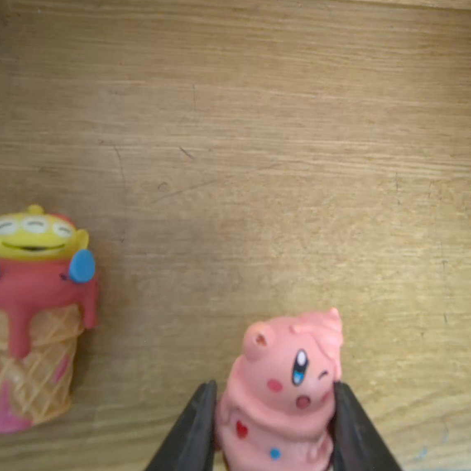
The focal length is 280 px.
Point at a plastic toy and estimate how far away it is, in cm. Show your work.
Position in the image: (276, 406)
Endpoints: (222, 396), (335, 401)
Size in the image = √((335 − 222)² + (401 − 396)²) = 113 px
True size ≈ 3.3 cm
Depth = focal length × true size ÷ size in the image = 280 × 3.3 ÷ 113 = 8.2 cm
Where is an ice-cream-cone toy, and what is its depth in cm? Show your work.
Position in the image: (22, 280)
Endpoints: (3, 215), (53, 417)
Size in the image = √((53 − 3)² + (417 − 215)²) = 208 px
True size ≈ 6.7 cm
Depth = focal length × true size ÷ size in the image = 280 × 6.7 ÷ 208 = 9.0 cm
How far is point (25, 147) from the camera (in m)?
0.14
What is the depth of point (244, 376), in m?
0.08
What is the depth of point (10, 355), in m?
0.09
